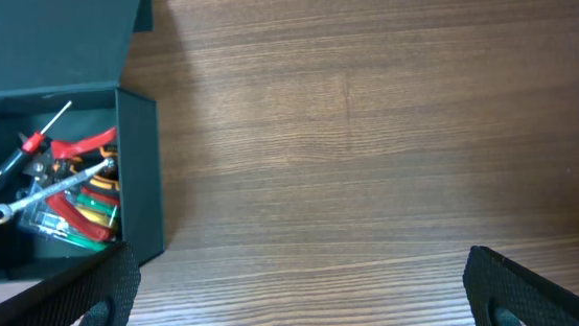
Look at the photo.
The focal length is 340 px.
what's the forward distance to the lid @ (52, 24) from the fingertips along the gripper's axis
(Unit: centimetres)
31.5 cm
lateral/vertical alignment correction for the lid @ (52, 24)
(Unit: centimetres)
left: 27.7 cm; up: 3.0 cm
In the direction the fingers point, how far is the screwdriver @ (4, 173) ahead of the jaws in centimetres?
25.4 cm
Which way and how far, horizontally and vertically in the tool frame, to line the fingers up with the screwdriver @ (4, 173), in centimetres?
left: 33.9 cm; down: 12.5 cm
